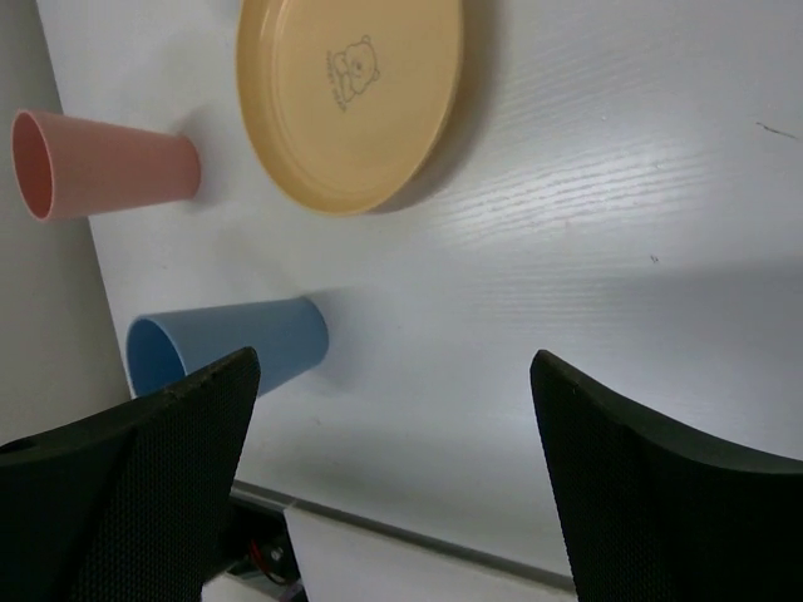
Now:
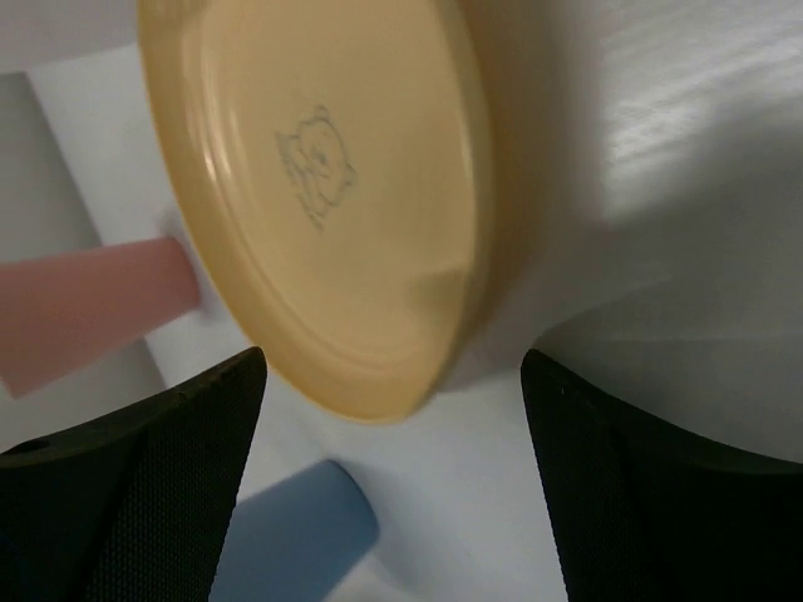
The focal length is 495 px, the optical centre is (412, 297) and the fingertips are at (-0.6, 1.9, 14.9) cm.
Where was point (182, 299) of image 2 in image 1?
[186, 184]
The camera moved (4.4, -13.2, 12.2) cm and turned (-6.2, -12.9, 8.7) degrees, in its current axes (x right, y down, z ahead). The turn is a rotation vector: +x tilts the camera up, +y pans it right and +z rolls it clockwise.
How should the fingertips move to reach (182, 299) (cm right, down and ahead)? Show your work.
Match in image 1: (186, 184)
Lens distortion: small
Without the rotation = (186, 184) rotated by (6.2, 12.9, -8.7) degrees = (288, 163)
Disparity in y = 163 - 299 = -136 px
Pixels from centre = 163 - 297 = -134 px
Depth = (focal length × move down - pixels from centre × move ahead) / disparity = (495 × (-13.2) - (-134) × 12.2) / (-136) = (-6534 - (-1634.8)) / (-136) = -4899.2 / (-136) = 36.0 cm
Right of the camera ≈ -16.9 cm
Down from the camera ≈ 0.1 cm
Offset = (right, down, depth) - fingertips = (-16.9, 0.1, 36.0) - (-0.6, 1.9, 14.9) = (-16.3, -1.8, 21.1) cm
Between the fingers? no
